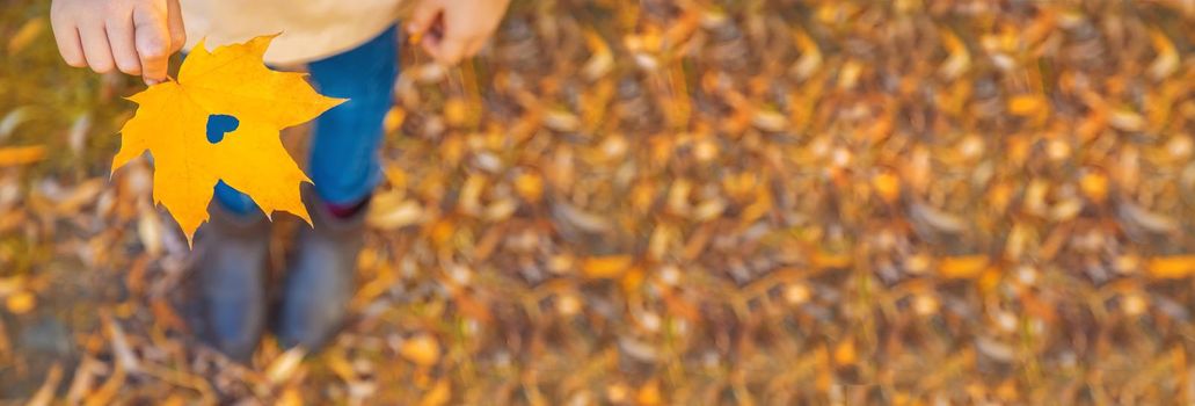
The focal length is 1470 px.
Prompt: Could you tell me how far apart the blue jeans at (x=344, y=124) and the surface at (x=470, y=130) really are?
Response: It comes to 0.44 metres.

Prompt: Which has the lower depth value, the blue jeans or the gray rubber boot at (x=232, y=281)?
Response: Going with the blue jeans.

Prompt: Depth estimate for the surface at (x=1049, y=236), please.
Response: The depth is 1.85 metres.

